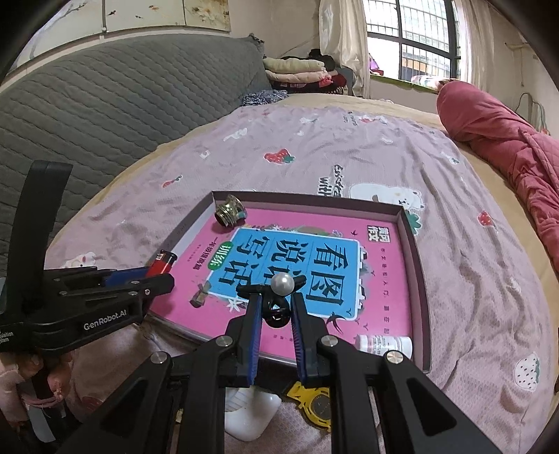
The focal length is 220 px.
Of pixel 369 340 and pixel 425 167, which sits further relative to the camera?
pixel 425 167

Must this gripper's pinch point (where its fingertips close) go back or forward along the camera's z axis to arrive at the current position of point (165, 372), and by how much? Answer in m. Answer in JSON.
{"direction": "back", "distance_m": 0.074}

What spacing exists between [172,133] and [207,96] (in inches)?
13.26

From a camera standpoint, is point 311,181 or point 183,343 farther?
point 311,181

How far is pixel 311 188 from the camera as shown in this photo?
14.89 inches

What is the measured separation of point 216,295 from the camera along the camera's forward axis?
8.81 inches

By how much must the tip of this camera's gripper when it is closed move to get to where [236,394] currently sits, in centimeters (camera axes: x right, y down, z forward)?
(-3.5, 9.0, 1.7)

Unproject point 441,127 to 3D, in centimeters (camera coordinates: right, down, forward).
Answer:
(84.6, -60.5, 74.1)

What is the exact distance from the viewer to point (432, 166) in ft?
1.326

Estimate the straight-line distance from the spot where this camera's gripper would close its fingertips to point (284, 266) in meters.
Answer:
0.116

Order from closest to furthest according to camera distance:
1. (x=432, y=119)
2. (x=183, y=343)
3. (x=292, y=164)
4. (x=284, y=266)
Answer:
(x=183, y=343) < (x=284, y=266) < (x=292, y=164) < (x=432, y=119)

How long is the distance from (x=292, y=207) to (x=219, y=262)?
136 millimetres

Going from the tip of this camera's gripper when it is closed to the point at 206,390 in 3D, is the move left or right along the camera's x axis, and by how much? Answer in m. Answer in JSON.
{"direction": "left", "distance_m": 0.022}

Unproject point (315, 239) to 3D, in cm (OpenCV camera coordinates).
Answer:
(4.9, -0.6, 27.4)

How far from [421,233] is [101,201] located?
2.356ft

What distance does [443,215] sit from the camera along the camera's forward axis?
0.931ft

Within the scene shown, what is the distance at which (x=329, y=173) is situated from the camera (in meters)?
0.412

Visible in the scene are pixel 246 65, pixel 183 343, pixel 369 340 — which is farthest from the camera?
pixel 246 65

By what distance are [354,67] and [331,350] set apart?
275.9 centimetres

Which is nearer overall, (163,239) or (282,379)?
(282,379)

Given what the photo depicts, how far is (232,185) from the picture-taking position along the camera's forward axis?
40.4cm

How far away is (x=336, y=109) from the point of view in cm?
77.6

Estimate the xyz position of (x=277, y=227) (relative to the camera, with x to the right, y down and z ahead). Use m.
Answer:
(0.000, -0.023, 0.297)

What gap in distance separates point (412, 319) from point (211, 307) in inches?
8.10

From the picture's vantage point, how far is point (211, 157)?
518mm

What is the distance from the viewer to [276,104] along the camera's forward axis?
2.997ft

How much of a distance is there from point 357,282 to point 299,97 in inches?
58.97
